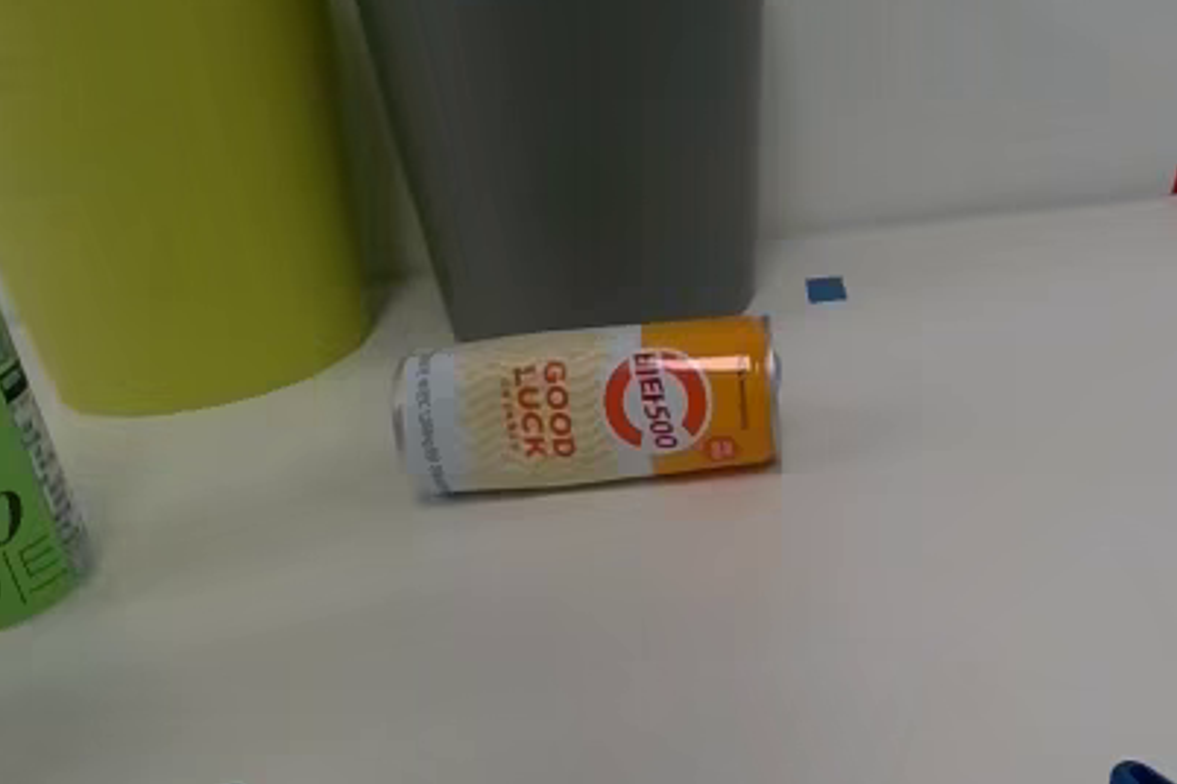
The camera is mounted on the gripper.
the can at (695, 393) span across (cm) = 5.2
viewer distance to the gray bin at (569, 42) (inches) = 18.0
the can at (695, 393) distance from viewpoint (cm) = 38.8
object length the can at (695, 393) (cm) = 13.0
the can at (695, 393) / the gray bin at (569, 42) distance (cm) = 16.9
